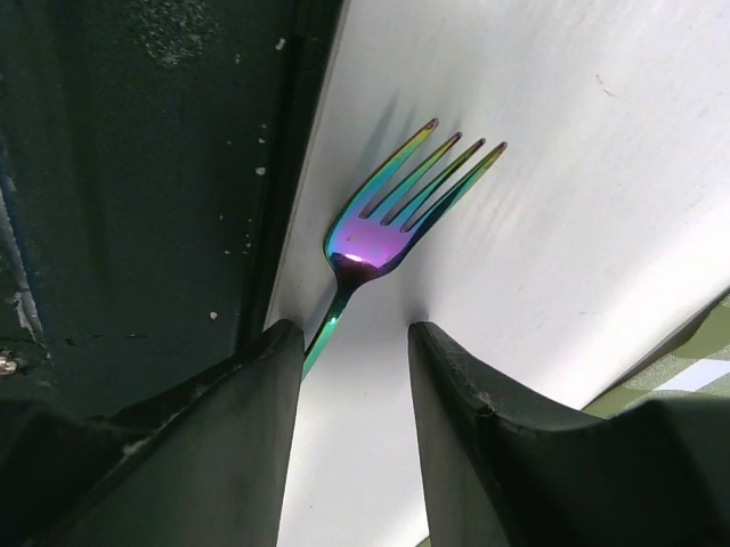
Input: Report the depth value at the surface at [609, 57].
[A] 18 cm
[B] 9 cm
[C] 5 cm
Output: [B] 9 cm
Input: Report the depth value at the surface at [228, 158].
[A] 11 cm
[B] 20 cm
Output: [A] 11 cm
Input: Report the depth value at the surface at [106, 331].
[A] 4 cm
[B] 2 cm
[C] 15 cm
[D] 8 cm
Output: [C] 15 cm
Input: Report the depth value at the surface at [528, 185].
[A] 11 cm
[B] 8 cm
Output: [A] 11 cm
